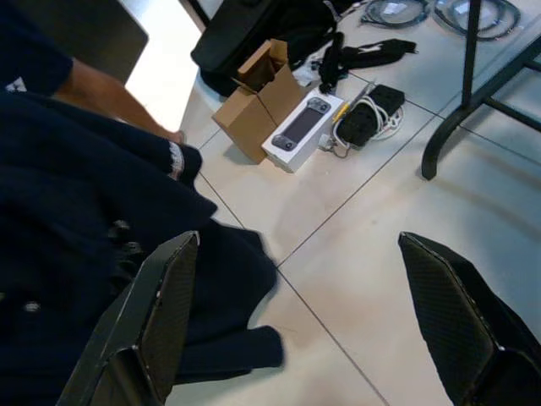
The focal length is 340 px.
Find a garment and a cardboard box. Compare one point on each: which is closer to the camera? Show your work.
Garment: at (35, 67), depth ≈ 82.5 cm
Cardboard box: at (267, 95), depth ≈ 91.7 cm
Comparison: 82.5 < 91.7
Closer to the camera: garment
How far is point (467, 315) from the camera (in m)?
0.07
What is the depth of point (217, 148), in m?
1.10
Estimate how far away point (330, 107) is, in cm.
94.6
